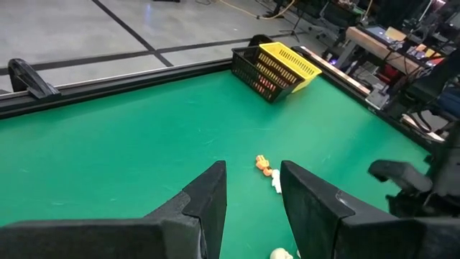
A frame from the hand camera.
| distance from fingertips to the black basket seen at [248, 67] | 16.7 inches. |
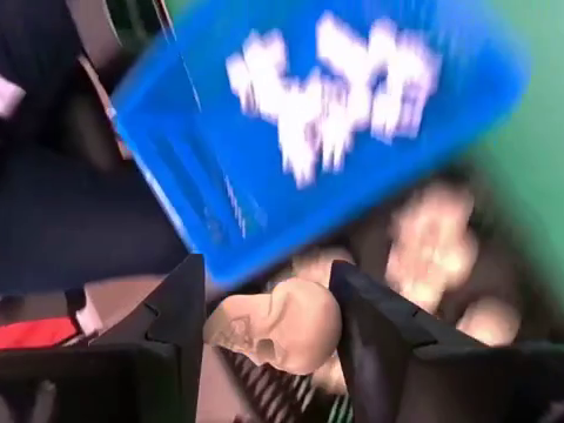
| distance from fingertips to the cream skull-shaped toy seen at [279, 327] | 0.8 inches. |
